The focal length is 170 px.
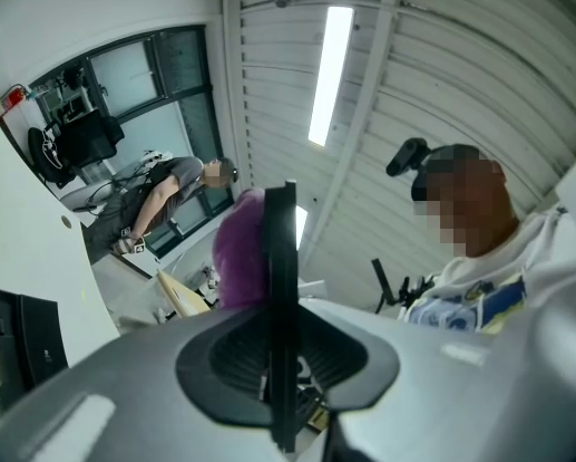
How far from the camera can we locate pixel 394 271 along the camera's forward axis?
2.331 metres

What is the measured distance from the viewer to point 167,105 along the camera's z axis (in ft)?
5.181

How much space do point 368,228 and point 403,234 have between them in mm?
472

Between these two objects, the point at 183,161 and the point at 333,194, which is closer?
the point at 183,161

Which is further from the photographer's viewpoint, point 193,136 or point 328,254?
point 328,254

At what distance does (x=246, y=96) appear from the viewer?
199.1 cm

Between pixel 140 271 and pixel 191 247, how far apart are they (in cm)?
107.7

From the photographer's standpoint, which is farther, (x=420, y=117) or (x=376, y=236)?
(x=376, y=236)

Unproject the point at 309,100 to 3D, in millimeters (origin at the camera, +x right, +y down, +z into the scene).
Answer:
(255, -1443, 1567)

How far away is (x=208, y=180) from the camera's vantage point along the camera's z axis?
1.064m

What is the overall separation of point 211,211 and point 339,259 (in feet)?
9.336

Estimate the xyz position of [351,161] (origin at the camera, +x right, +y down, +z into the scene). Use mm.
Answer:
(720, -773, 1737)

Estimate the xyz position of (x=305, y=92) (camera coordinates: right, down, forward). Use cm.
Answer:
(21.8, -153.1, 151.4)

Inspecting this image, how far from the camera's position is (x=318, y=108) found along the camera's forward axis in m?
1.231

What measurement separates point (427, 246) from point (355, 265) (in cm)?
125.5

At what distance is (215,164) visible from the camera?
3.396 ft

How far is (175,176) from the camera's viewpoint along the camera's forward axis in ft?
2.693

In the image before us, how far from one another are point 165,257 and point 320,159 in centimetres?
338.2

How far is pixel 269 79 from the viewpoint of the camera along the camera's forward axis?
5.347ft

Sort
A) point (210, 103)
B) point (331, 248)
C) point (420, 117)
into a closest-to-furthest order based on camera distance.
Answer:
point (420, 117) → point (210, 103) → point (331, 248)

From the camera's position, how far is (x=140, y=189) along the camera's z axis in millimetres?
746

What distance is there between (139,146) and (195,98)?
1.068 m

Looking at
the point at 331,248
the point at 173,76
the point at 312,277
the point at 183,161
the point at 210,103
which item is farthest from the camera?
the point at 312,277
